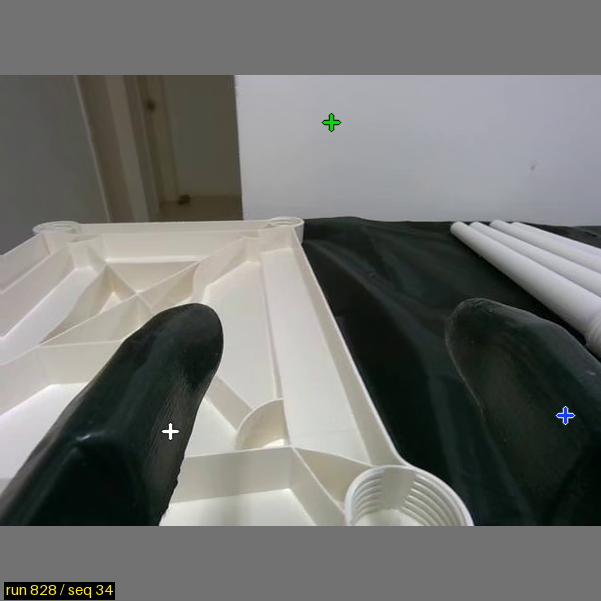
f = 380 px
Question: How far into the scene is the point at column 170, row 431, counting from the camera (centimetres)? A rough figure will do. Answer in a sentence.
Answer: By my estimate, the point at column 170, row 431 is 7 cm from the camera.

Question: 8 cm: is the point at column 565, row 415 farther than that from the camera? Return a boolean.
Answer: false

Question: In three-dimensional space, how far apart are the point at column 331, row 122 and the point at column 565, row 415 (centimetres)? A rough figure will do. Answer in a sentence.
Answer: distance from the point at column 331, row 122 to the point at column 565, row 415 is roughly 64 cm

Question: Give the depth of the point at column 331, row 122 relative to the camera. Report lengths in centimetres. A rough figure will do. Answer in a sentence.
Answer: Seen from the camera, the point at column 331, row 122 lies at a depth of 63 cm.

